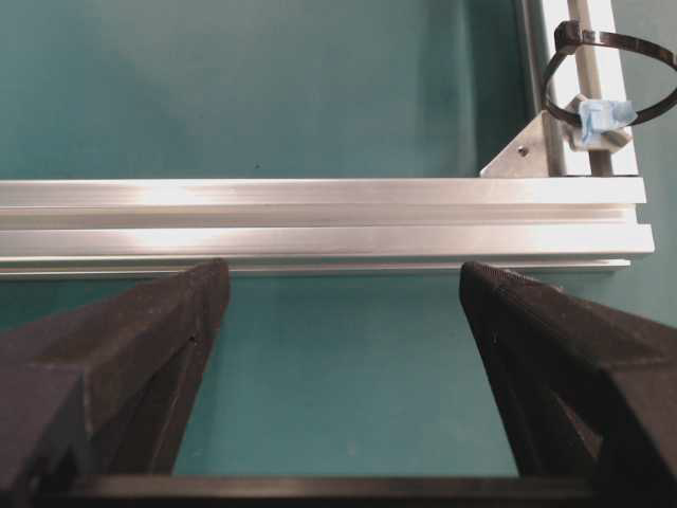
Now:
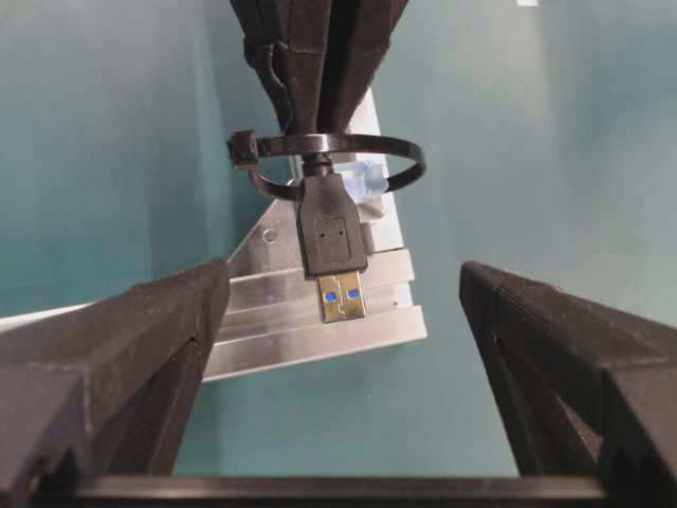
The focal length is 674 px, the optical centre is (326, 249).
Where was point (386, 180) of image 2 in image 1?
[635, 113]
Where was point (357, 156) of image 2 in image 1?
[603, 94]
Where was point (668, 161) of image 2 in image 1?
out of view
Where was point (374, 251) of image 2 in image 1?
[613, 174]
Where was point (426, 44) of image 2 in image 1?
[650, 31]
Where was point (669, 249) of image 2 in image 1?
out of view
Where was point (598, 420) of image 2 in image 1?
on the gripper
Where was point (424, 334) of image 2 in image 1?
[652, 249]
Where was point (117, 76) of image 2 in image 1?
[392, 22]
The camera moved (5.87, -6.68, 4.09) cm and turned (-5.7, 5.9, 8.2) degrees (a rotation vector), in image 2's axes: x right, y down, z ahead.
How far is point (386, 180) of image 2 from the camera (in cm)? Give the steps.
Match in image 1: (635, 113)
Lens distortion: small
With the camera's turn undone = (635, 113) rotated by (5.7, -5.9, -8.2) degrees = (535, 11)
Disparity in y = 11 − 180 = -169 px
Pixels from centre = 11 − 249 = -238 px
Depth = (focal length × move down − pixels from centre × move ahead) ÷ disparity = (674 × (-6.68) − (-238) × 4.09) ÷ (-169) = (-4502.32 − (-973.42)) ÷ (-169) = -3528.9 ÷ (-169) = 20.9 cm
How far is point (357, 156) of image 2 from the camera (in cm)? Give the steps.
Match in image 1: (603, 94)
Lens distortion: small
With the camera's turn undone = (603, 94) rotated by (5.7, -5.9, -8.2) degrees = (503, -5)
Disparity in y = -5 − 156 = -161 px
Pixels from centre = -5 − 249 = -254 px
Depth = (focal length × move down − pixels from centre × move ahead) ÷ disparity = (674 × (-6.68) − (-254) × 4.09) ÷ (-161) = (-4502.32 − (-1038.86)) ÷ (-161) = -3463.46 ÷ (-161) = 21.5 cm
